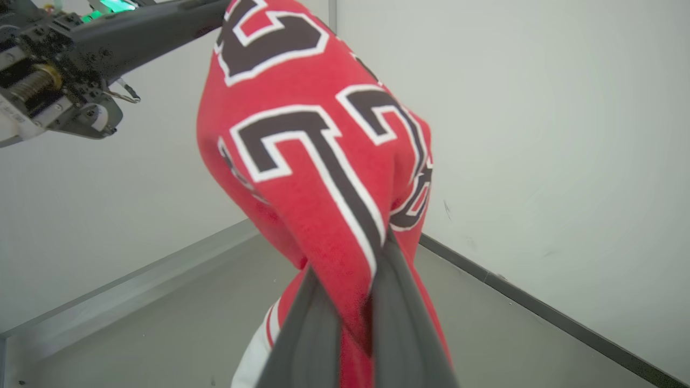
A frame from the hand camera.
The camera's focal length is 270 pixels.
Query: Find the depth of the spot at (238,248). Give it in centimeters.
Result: Roughly 94.3 centimeters
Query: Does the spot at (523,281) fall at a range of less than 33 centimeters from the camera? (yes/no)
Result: No
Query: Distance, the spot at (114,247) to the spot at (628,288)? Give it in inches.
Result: Roughly 46.1 inches
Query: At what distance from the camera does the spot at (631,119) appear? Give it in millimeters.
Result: Roughly 432 millimeters
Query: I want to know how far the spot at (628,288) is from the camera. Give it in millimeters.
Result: Roughly 504 millimeters
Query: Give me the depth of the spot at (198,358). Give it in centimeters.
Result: Roughly 59.0 centimeters
